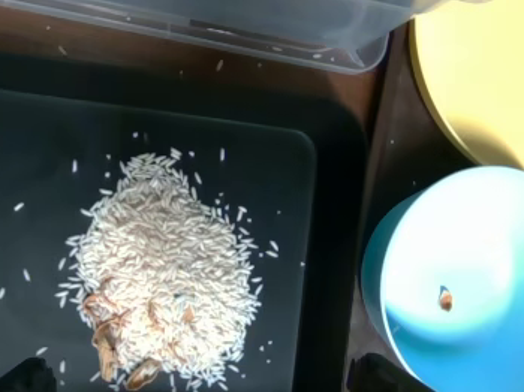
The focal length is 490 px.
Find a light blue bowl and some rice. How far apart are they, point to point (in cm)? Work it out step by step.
Light blue bowl: pixel (485, 238), depth: about 27.8 cm
Rice: pixel (162, 252), depth: about 24.9 cm
Gap across the image: about 18.4 cm
Depth gap = 27.8 - 24.9 = 2.9 cm
Total distance = sqrt(gap across the image^2 + depth gap^2) = sqrt(18.4^2 + 2.9^2) = 18.6 cm
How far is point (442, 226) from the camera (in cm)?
27.5
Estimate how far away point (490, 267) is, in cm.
28.1
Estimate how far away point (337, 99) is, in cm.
27.5
